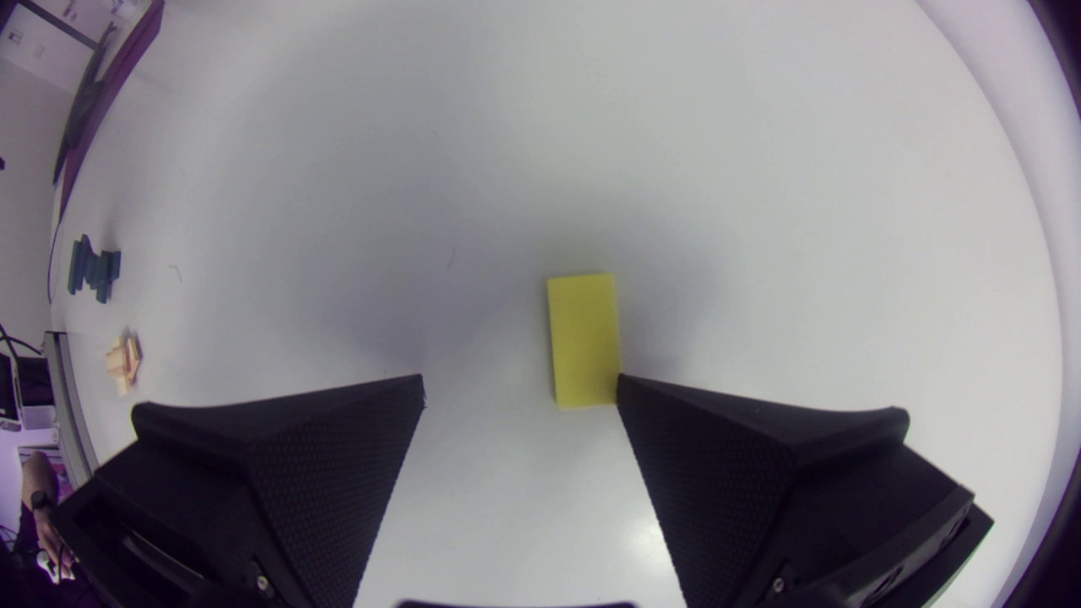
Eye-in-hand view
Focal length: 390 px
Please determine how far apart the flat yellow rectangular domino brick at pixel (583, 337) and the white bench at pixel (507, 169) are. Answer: Roughly 6.3 cm.
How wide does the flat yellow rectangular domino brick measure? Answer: Just about 2.1 cm.
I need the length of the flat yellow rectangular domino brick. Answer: Looks like 4.2 cm.
